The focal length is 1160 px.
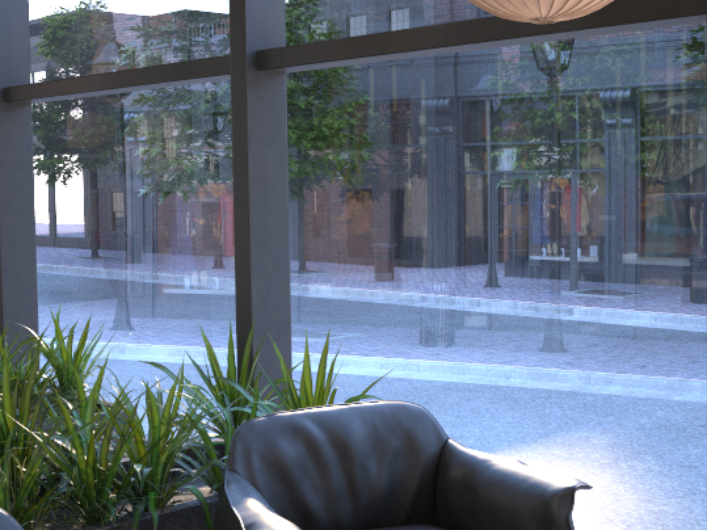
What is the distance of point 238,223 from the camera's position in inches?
180

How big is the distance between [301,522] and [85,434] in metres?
0.71

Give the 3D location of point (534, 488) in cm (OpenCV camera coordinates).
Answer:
(52, 64, 335)

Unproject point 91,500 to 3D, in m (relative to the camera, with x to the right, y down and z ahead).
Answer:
(-0.77, 0.69, 3.44)

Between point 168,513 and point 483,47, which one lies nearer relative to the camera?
point 168,513

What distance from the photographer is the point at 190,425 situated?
367cm

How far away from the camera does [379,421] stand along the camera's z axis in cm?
369

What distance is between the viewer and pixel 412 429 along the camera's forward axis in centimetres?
372

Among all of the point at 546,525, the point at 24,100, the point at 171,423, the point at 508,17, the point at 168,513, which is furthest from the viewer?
the point at 24,100

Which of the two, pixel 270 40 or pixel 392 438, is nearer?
pixel 392 438

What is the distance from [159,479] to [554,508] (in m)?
1.18

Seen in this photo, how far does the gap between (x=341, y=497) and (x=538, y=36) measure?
5.04 ft

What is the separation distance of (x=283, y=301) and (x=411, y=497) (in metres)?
1.22

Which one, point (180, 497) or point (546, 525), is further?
point (180, 497)

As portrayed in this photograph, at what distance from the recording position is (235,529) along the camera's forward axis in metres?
3.23

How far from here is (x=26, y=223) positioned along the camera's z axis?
6126 millimetres

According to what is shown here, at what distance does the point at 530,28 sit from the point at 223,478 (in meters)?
1.64

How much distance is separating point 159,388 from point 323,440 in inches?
41.2

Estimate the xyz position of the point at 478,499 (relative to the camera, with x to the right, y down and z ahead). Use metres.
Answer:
(0.37, 0.70, 3.49)

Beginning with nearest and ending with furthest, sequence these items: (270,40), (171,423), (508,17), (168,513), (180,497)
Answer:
(508,17)
(168,513)
(171,423)
(180,497)
(270,40)

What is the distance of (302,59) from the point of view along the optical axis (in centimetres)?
431

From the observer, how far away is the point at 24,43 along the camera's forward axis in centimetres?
607

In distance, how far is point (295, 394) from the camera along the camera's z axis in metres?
4.02
